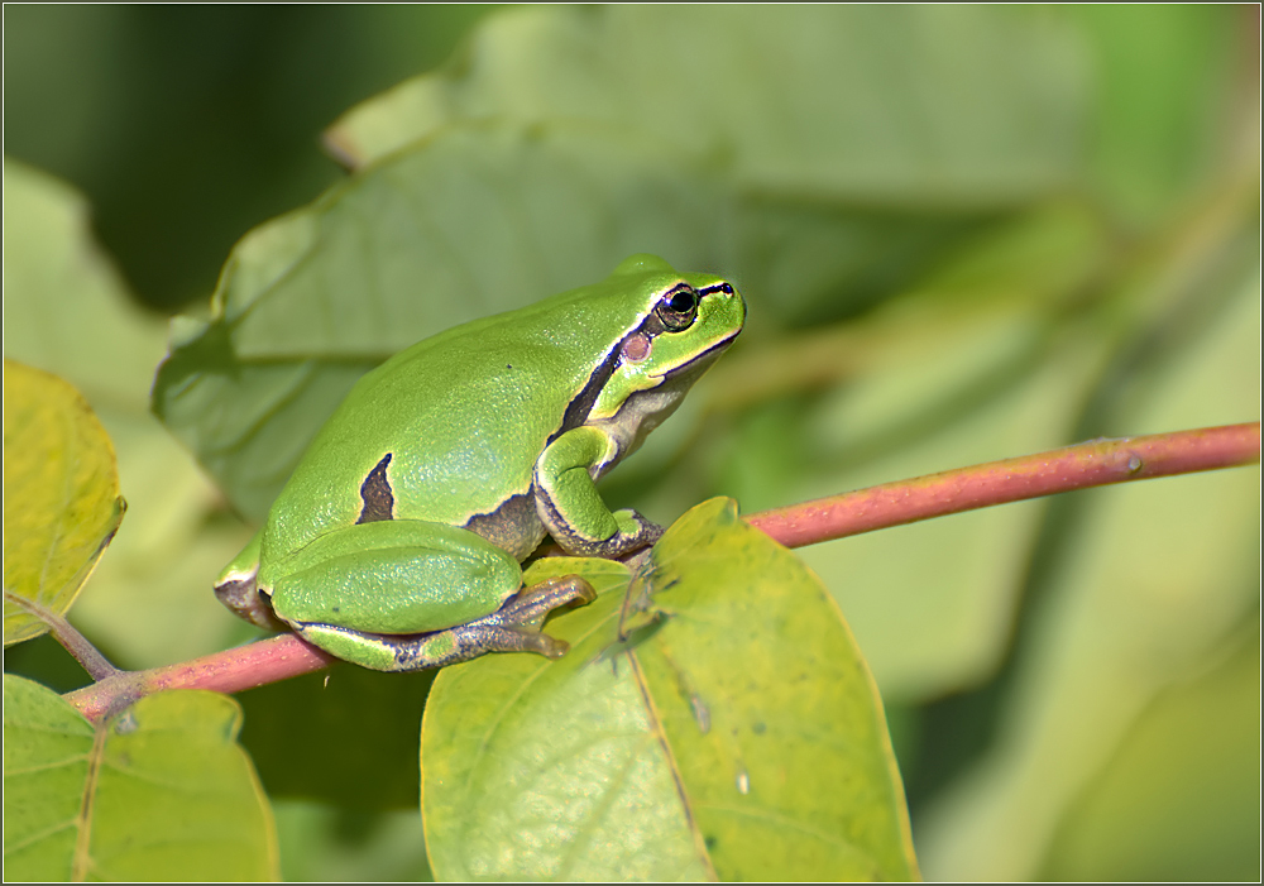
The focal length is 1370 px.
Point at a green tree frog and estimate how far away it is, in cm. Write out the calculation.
Location: (480, 472)
Opposite edges: (268, 627), (719, 278)
Size in the image = √((719 - 268)² + (627 - 278)²) = 570 px
Physical size ≈ 4.0 cm
Depth = focal length × physical size / size in the image = 1370 × 4.0 / 570 = 9.6 cm
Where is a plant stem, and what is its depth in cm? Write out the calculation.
Location: (785, 528)
Opposite edges: (68, 697), (1254, 422)
Size in the image = √((1254 - 68)² + (697 - 422)²) = 1217 px
Physical size ≈ 7.3 cm
Depth = focal length × physical size / size in the image = 1370 × 7.3 / 1217 = 8.2 cm
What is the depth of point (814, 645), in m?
0.07
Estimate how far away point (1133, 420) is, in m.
0.13
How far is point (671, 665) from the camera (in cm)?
7.4
